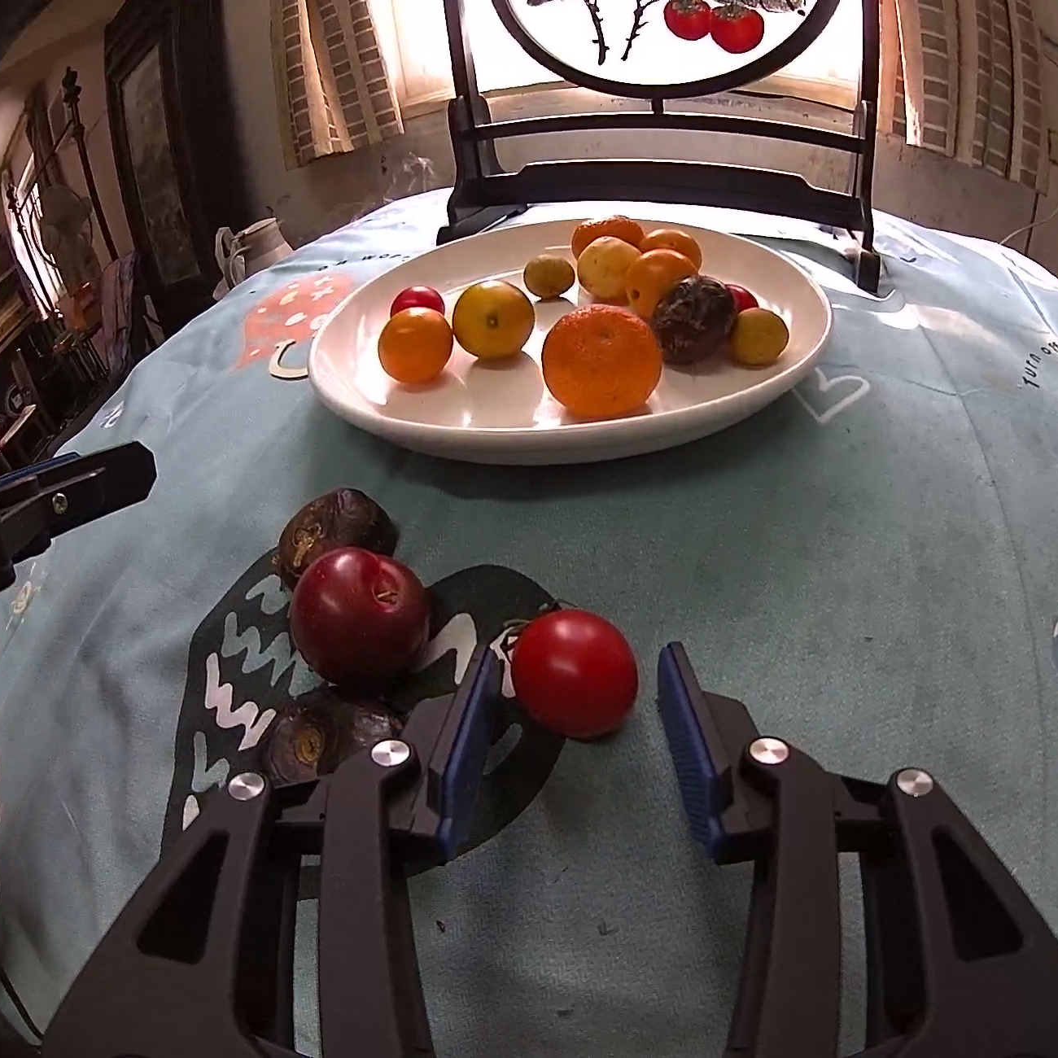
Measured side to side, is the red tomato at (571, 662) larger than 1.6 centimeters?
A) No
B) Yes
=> B
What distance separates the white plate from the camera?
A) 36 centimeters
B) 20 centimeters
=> B
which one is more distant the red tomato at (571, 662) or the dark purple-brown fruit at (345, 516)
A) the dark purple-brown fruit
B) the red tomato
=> A
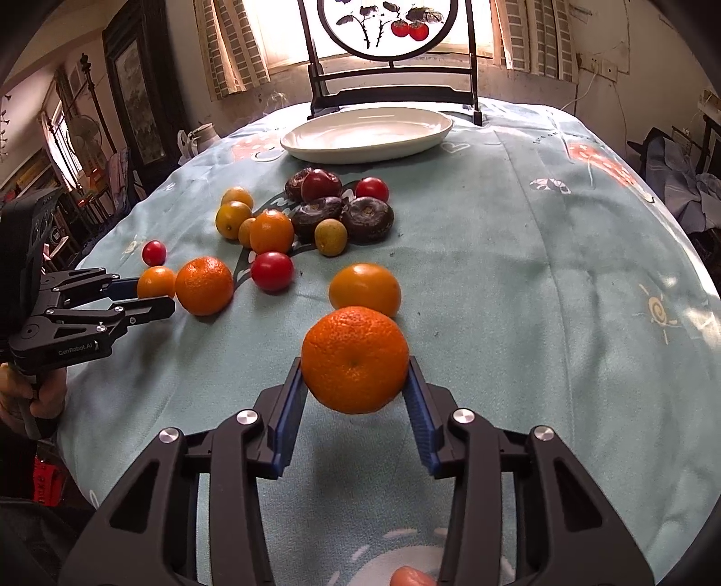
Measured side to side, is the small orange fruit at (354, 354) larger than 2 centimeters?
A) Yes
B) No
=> A
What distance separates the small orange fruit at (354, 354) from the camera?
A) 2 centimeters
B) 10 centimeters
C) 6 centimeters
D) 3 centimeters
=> B
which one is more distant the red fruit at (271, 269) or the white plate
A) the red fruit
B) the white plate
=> B
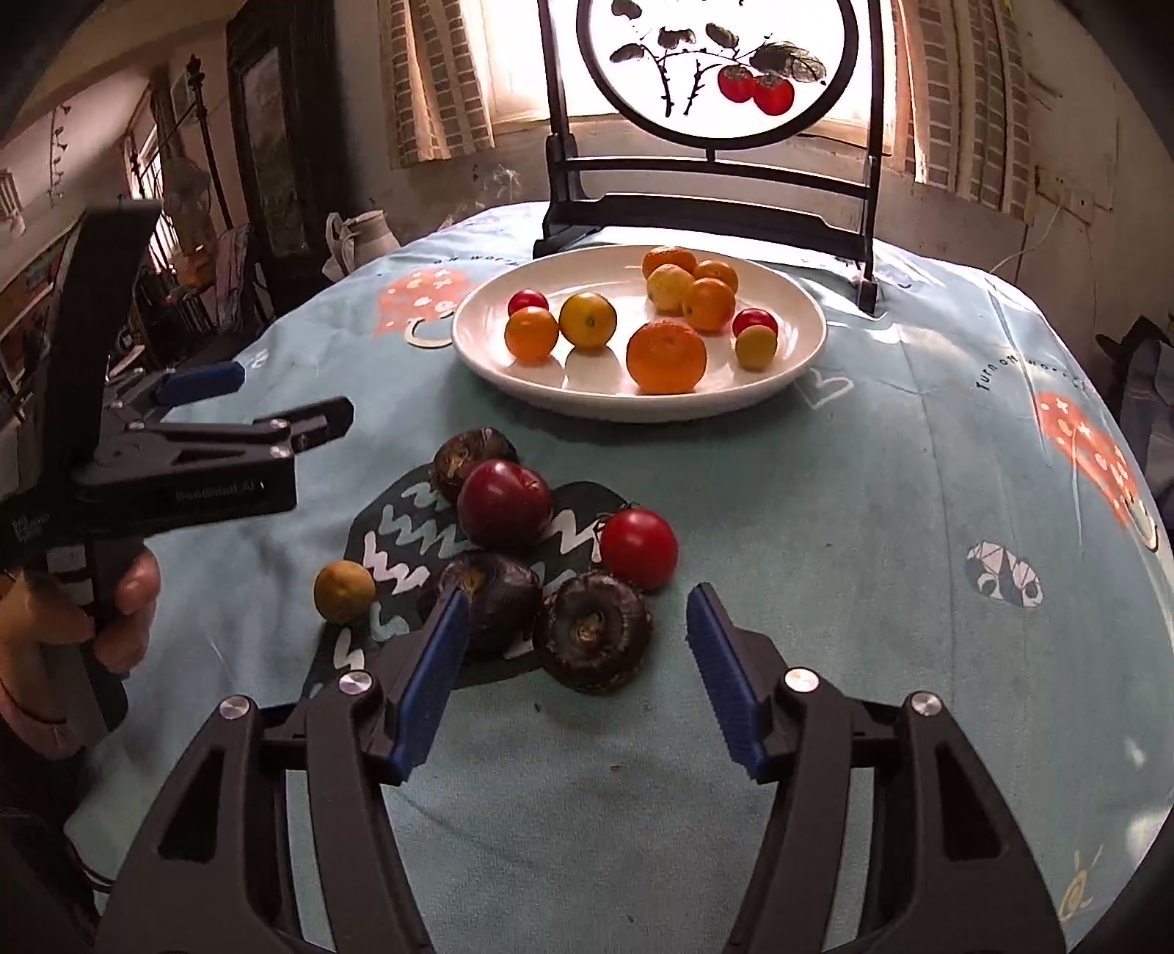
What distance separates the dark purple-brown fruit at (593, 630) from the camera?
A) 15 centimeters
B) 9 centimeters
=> A
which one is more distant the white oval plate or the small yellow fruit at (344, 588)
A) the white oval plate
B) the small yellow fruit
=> A
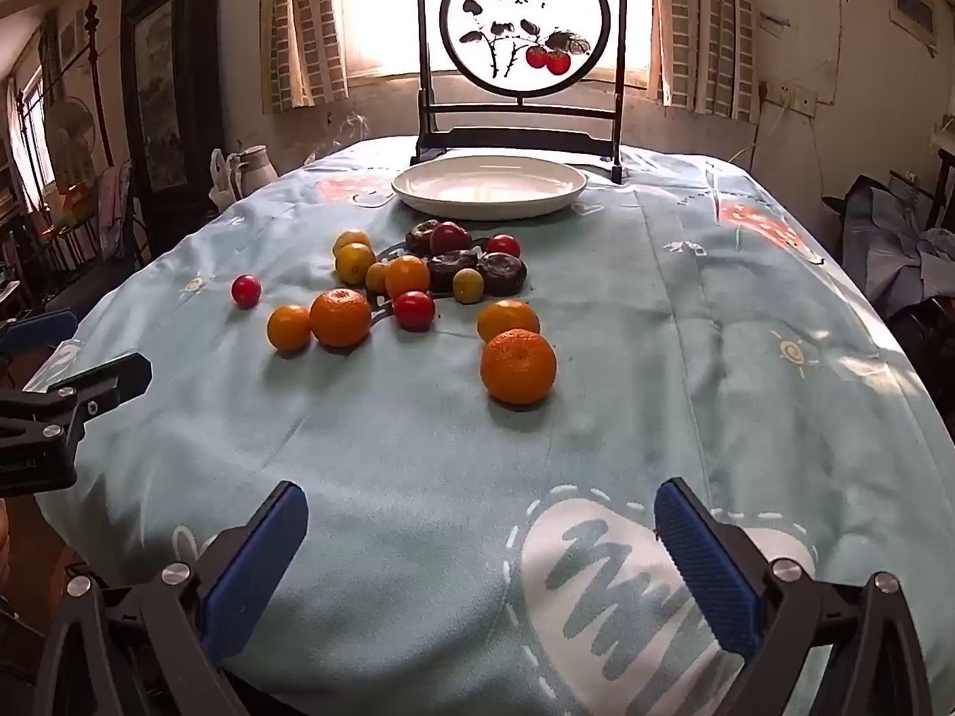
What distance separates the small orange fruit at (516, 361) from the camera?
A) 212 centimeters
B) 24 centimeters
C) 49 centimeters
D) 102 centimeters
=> B
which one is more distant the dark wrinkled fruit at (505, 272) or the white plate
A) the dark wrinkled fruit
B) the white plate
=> B
